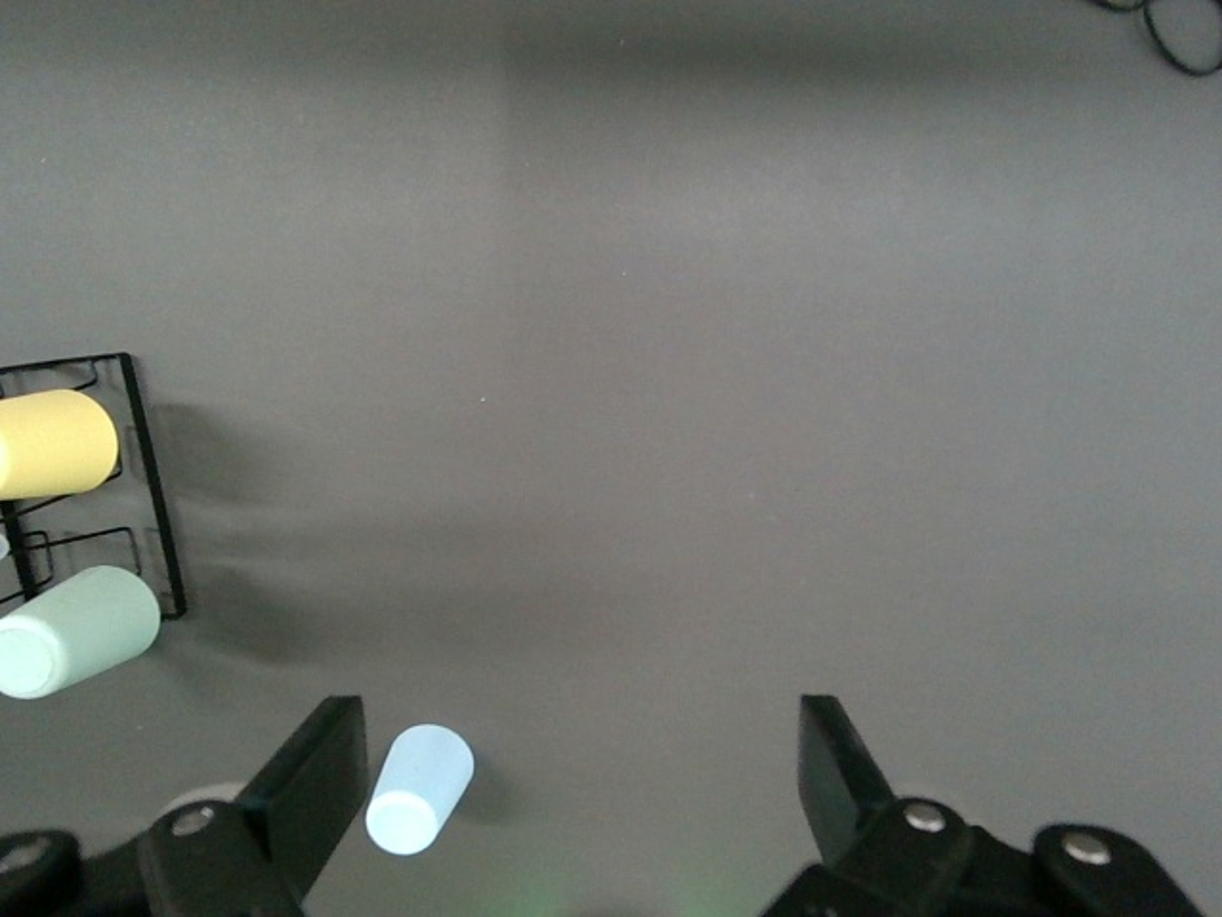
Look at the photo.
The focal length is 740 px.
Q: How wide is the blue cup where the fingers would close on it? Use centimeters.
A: 6.9
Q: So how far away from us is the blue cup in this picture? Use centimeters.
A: 57.9
